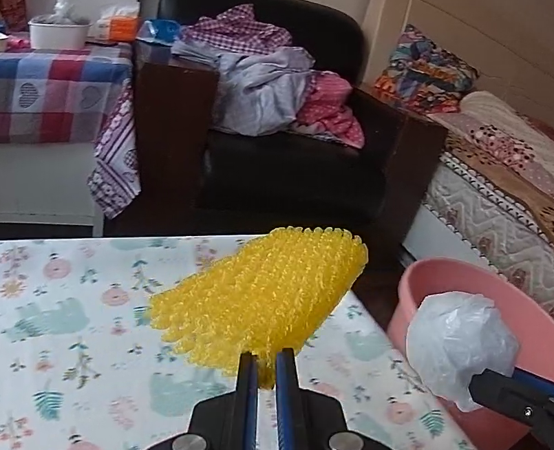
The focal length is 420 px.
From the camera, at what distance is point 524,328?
0.44 meters

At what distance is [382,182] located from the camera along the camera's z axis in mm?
1251

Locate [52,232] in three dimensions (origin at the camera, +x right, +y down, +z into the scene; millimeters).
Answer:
(-620, 13, 1059)

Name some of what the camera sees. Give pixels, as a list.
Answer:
- yellow foam net (265,296)

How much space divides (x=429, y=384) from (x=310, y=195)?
95.0 centimetres

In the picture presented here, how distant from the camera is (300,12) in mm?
1454

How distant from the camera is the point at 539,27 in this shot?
196.6cm

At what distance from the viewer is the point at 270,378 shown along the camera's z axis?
0.12 m

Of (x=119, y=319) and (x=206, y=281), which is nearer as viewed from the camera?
(x=206, y=281)

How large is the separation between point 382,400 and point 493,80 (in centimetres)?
210.6

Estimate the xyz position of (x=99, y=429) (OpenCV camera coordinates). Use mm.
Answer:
(-110, 124, 223)

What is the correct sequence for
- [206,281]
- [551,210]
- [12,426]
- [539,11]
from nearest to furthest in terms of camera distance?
[206,281] < [12,426] < [551,210] < [539,11]

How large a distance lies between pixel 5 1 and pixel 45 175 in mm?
797

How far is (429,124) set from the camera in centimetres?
119.3

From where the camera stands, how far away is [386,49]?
5.400 ft

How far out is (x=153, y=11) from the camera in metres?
1.38

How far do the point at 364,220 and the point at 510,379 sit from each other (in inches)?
43.30

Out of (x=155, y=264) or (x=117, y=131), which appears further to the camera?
(x=117, y=131)
